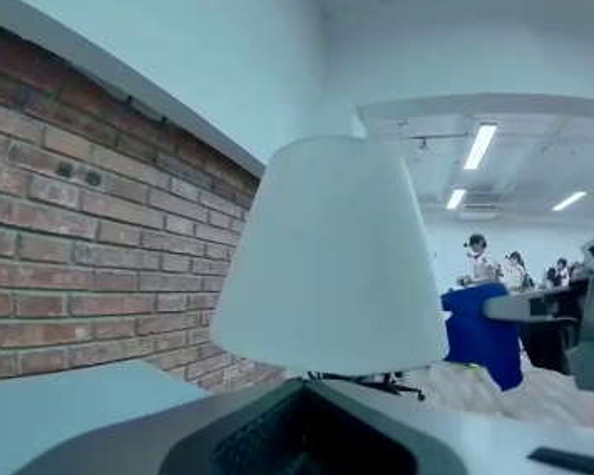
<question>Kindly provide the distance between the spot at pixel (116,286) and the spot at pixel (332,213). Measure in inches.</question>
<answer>25 inches</answer>
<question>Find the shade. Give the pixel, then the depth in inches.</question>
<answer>(337,256), 6 inches</answer>
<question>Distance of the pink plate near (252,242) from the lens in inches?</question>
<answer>Not in the image</answer>
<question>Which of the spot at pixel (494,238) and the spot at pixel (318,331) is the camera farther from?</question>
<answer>The spot at pixel (494,238)</answer>
